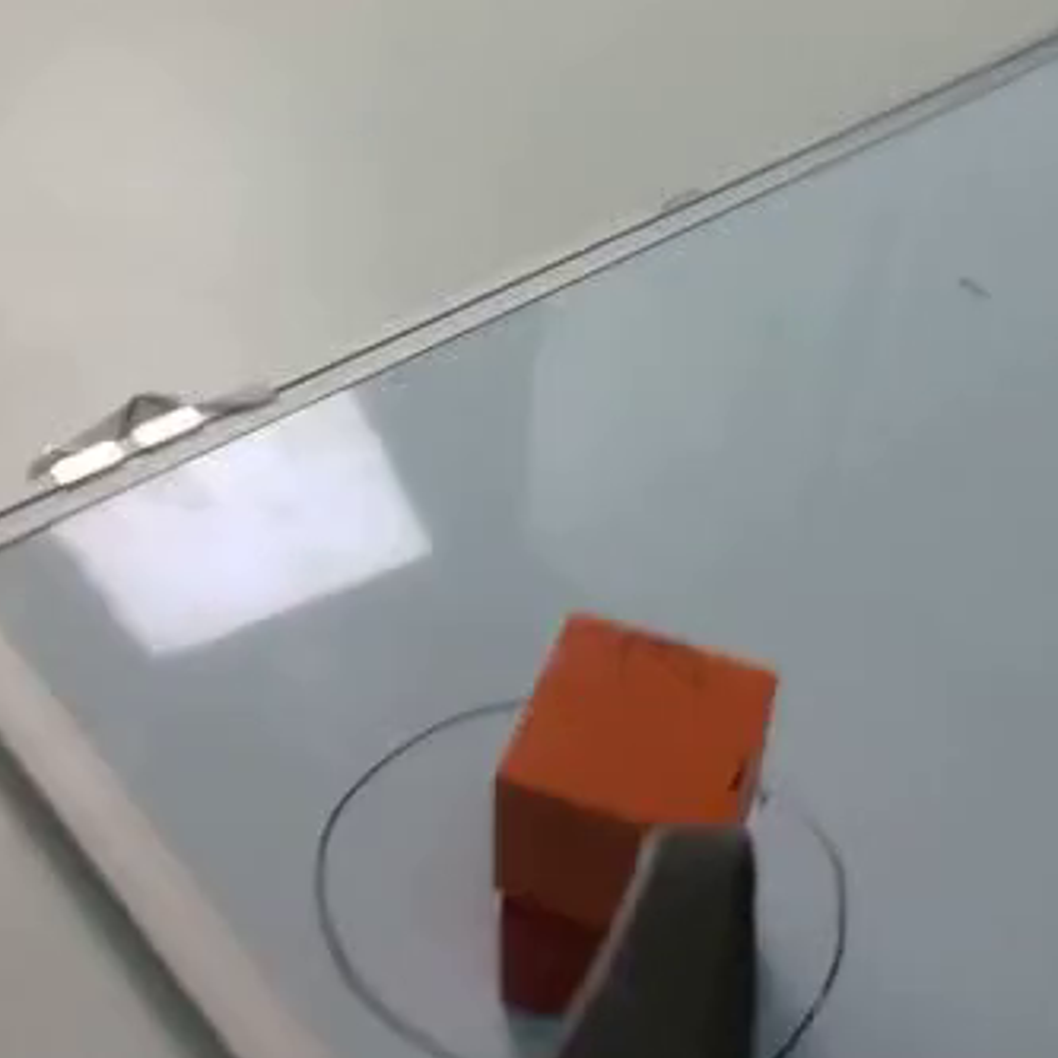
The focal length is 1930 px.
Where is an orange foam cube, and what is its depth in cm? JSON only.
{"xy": [640, 732], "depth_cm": 40.8}
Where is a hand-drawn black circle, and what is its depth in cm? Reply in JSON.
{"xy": [351, 970], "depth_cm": 47.2}
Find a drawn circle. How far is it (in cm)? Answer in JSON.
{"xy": [408, 913], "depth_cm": 48.5}
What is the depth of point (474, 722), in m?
0.527
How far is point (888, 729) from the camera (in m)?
0.539
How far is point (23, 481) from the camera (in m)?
0.576
